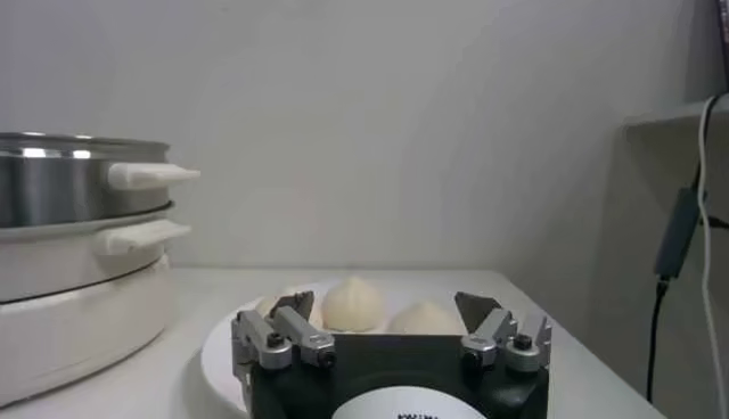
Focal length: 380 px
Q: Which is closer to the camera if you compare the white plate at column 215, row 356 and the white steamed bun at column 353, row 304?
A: the white plate
